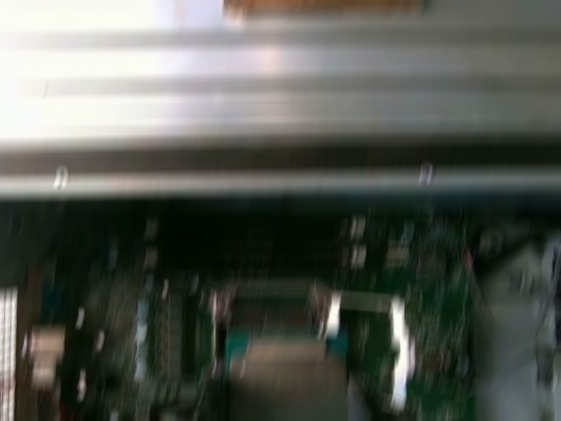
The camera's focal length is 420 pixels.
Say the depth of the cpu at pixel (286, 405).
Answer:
The camera is 147 millimeters from the cpu at pixel (286, 405).
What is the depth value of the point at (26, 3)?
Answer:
343 millimeters, roughly.
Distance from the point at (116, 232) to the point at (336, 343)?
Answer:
That's roughly 201 millimeters.
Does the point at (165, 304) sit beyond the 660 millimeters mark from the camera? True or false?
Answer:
false
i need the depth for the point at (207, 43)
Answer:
Looks like 343 millimeters.
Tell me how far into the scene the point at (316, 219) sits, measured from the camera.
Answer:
About 304 millimeters.
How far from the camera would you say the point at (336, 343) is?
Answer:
It's roughly 162 millimeters from the lens.
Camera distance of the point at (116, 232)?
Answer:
About 301 millimeters.
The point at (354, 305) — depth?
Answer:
About 299 millimeters.
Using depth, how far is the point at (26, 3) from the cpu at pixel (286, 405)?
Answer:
About 378 millimeters apart.
